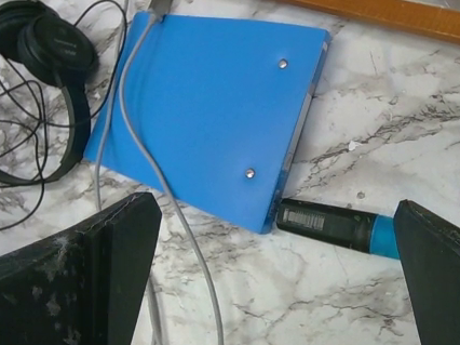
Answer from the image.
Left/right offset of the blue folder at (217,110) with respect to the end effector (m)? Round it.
left: 0.05
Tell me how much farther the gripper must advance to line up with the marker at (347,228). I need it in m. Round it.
0.07
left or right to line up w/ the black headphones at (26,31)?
left
